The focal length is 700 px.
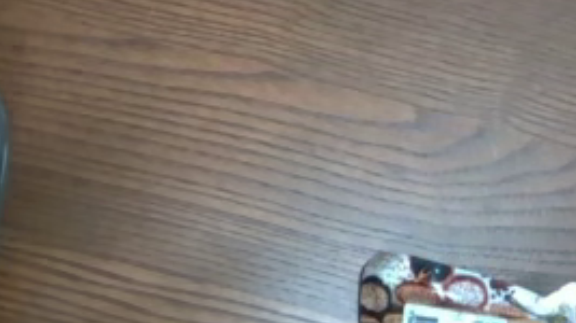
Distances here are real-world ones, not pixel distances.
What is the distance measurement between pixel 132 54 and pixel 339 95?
11.6cm

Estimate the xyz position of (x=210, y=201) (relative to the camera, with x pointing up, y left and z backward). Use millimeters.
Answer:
(-22, 43, -378)

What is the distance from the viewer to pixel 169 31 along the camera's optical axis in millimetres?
393

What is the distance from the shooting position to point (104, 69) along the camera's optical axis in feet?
1.263

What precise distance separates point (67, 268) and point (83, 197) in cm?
3.9

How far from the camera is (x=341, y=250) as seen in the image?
1.250ft

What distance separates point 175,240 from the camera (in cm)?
37.2

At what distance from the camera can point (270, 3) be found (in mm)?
402

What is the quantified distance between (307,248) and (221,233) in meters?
0.047

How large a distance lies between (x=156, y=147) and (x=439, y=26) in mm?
172

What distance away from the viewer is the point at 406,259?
376 millimetres

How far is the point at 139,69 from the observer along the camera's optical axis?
38.7 cm

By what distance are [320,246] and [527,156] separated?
12.6 centimetres

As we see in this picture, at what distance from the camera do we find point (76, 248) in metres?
0.366

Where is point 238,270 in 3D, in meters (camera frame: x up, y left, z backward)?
(-0.059, 0.027, -0.373)

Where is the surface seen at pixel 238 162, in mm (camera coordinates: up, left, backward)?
(-1, 28, -384)

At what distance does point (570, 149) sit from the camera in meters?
0.405
